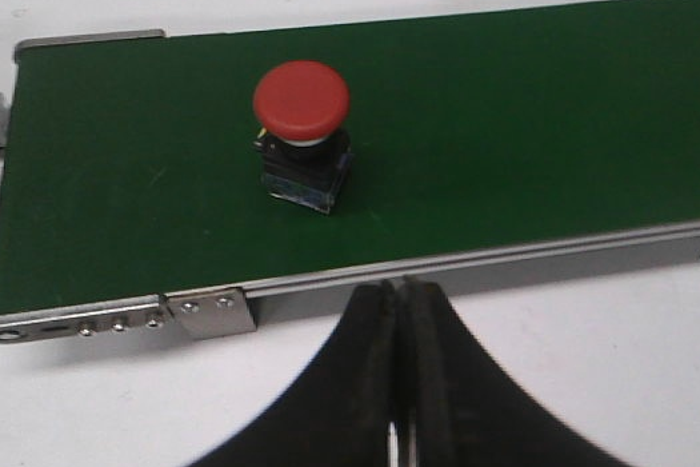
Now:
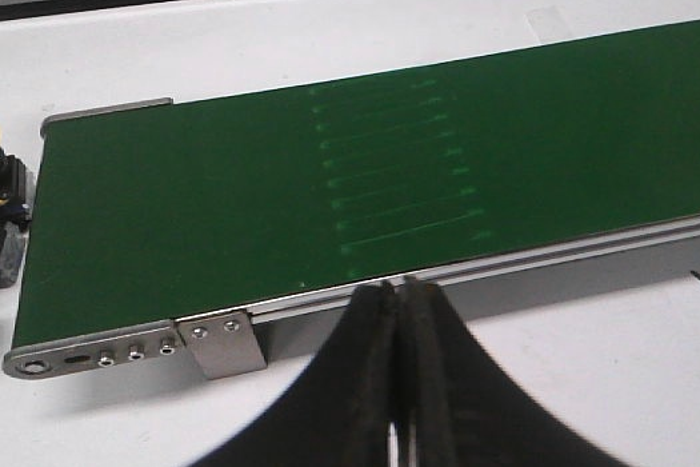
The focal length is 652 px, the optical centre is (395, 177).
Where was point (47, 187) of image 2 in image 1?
[21, 125]
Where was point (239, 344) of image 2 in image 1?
[231, 315]
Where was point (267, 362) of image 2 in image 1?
[257, 325]
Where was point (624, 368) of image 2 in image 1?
[621, 360]
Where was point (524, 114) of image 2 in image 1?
[552, 84]
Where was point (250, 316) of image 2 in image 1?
[244, 293]
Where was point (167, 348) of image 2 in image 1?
[154, 323]
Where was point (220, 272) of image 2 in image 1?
[213, 244]
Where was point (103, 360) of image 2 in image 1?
[84, 332]
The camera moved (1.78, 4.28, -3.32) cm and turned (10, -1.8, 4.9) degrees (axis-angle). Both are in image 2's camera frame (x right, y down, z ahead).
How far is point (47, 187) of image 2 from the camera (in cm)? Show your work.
Same point in image 1: (21, 125)
Lens distortion: small
Without the rotation = (21, 125) rotated by (-10, 1.8, -4.9) degrees = (48, 270)
Shift in y = 270 − 187 = 83 px
Pixels from centre = 270 − 177 = 93 px
Depth = (focal length × move down − pixels from centre × move ahead) ÷ shift = (652 × 4.28 − 93 × (-3.32)) ÷ 83 = (2790.56 − (-308.76)) ÷ 83 = 3099.32 ÷ 83 = 37.3 cm
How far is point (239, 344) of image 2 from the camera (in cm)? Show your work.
Same point in image 1: (231, 315)
Lens distortion: small
Without the rotation = (231, 315) rotated by (-10, 1.8, -4.9) degrees = (262, 452)
Shift in y = 452 − 344 = 108 px
Pixels from centre = 452 − 177 = 275 px
Depth = (focal length × move down − pixels from centre × move ahead) ÷ shift = (652 × 4.28 − 275 × (-3.32)) ÷ 108 = (2790.56 − (-913)) ÷ 108 = 3703.56 ÷ 108 = 34.3 cm
